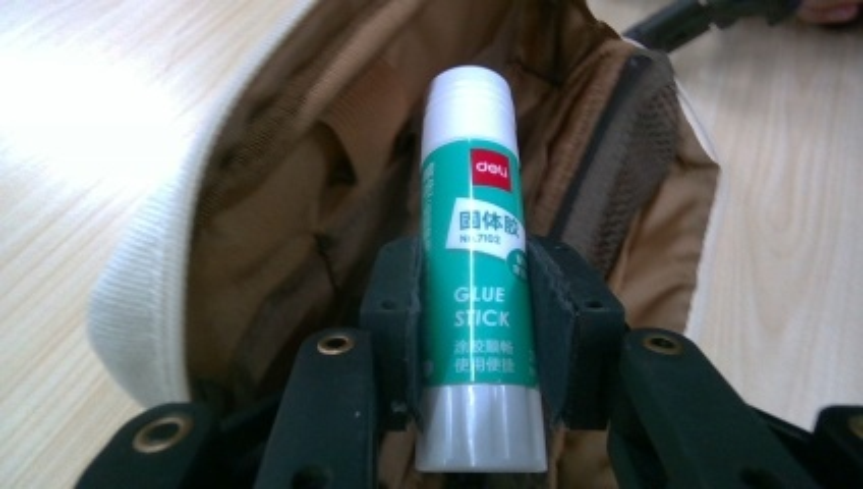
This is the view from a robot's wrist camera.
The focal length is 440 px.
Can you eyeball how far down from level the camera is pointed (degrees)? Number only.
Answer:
59
